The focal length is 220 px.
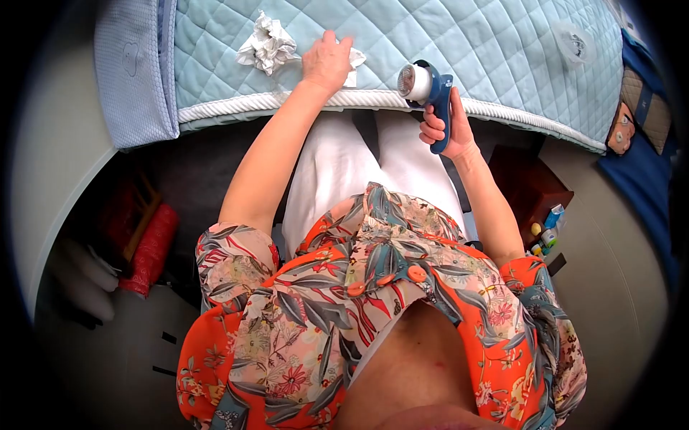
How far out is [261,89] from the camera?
361 mm

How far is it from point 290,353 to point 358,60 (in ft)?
1.41

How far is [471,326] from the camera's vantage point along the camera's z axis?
0.367 feet

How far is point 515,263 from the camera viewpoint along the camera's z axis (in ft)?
0.70

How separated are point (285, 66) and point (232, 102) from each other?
130 millimetres

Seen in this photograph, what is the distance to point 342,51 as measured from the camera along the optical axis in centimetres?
26.7

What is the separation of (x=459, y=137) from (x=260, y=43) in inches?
14.52

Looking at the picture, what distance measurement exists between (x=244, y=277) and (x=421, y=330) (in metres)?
0.16

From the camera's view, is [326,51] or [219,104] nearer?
[326,51]

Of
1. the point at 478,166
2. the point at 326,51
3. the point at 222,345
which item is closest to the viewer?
the point at 222,345

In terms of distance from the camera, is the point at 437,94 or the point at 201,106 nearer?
the point at 437,94

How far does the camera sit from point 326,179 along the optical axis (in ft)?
1.29

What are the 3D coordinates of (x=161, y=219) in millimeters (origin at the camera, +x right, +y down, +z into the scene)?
(-1239, 75, 1067)

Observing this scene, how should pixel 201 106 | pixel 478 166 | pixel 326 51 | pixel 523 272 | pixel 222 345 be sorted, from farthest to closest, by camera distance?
pixel 201 106
pixel 478 166
pixel 326 51
pixel 523 272
pixel 222 345

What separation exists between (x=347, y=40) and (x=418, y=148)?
0.979ft

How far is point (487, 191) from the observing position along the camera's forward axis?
306 millimetres

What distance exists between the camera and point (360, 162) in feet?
1.37

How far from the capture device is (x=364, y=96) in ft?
1.30

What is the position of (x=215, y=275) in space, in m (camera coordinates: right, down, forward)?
(-0.128, 0.065, 0.176)

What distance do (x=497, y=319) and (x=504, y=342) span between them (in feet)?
0.07

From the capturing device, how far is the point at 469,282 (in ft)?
0.43

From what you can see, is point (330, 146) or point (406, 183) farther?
point (330, 146)

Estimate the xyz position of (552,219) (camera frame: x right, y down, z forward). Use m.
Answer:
(1.161, 0.070, 0.857)
